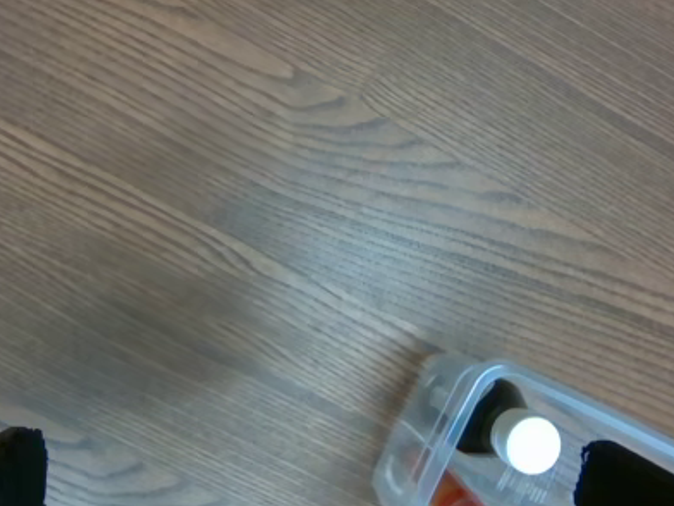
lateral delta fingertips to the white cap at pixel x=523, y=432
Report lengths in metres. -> 0.110 m right
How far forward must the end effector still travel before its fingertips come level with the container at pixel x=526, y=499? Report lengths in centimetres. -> about 22.1 cm
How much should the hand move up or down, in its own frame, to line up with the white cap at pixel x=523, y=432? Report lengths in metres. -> 0.132 m down
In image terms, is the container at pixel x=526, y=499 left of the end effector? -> no
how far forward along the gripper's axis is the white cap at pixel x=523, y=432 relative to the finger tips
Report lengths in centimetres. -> about 14.8 cm
